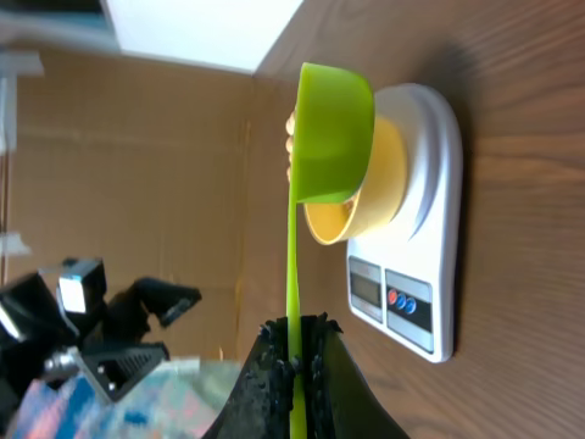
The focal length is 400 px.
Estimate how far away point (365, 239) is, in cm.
39.1
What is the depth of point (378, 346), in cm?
40.1
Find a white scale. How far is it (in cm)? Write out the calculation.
Pixel: (400, 256)
Opposite edges: (397, 340), (411, 84)
Apparent span = sqrt((411 - 397)^2 + (340 - 84)^2) = 256 px
Physical span: about 21.5 cm
Distance from the camera = focal length * physical span / apparent span = 400 * 21.5 / 256 = 33.6 cm
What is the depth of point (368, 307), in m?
0.39
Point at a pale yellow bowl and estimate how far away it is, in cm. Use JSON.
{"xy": [380, 200], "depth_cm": 29.1}
